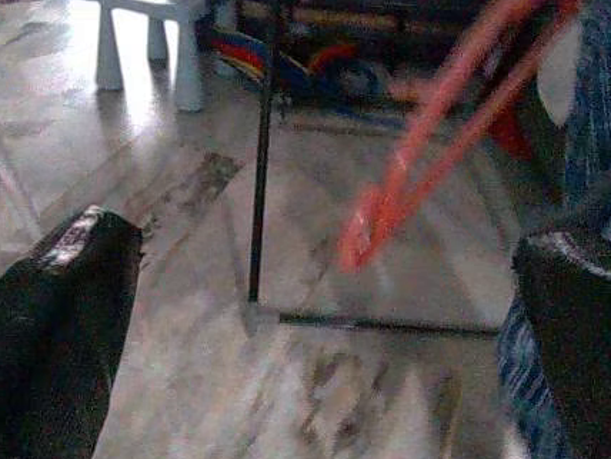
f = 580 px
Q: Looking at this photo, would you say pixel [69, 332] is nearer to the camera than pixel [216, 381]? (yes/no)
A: yes
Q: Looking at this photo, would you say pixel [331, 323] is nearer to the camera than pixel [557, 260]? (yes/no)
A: no
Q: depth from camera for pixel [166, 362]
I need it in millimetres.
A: 935 millimeters
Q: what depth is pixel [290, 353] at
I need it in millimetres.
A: 979 millimeters
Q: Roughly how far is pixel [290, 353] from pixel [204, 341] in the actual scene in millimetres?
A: 146 millimeters
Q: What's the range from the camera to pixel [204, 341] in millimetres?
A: 978 millimeters
